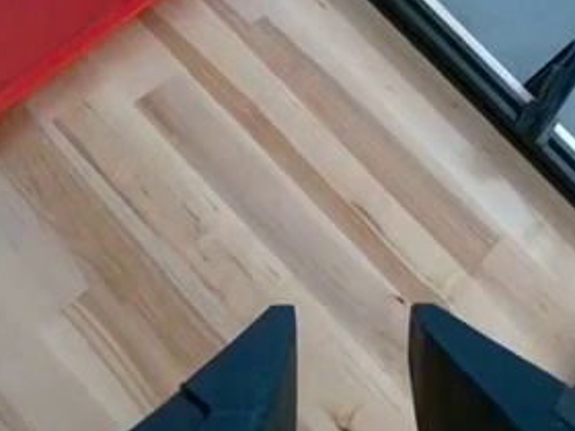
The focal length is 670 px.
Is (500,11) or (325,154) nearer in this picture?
(325,154)

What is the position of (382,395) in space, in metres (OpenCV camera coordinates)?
(0.059, 0.111, 0.411)

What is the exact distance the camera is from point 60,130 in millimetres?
420

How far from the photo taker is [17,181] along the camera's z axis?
0.406 metres

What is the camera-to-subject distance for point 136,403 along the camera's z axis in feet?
1.257

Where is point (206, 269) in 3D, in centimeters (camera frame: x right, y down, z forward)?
(-5.0, 3.4, 41.2)

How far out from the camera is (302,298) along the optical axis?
1.375ft

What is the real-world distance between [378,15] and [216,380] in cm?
45.2

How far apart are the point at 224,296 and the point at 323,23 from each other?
21.0cm

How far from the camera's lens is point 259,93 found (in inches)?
17.84

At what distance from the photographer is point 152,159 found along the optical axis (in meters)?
0.426

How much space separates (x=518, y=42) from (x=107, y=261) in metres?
1.410

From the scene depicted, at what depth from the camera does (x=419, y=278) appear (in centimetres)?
43.8

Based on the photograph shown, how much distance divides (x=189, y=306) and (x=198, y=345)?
24 mm

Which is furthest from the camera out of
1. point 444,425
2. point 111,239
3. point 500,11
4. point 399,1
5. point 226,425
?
point 500,11

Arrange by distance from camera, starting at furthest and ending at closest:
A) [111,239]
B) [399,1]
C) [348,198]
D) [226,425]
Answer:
[399,1], [348,198], [111,239], [226,425]

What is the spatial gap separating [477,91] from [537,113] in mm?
45

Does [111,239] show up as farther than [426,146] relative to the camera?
No

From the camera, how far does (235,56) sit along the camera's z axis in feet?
1.501

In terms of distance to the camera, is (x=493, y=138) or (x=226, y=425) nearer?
(x=226, y=425)

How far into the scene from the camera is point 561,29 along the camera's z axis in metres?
1.603

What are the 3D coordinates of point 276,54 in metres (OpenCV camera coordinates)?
(-0.008, -0.112, 0.464)

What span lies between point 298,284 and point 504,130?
190 mm
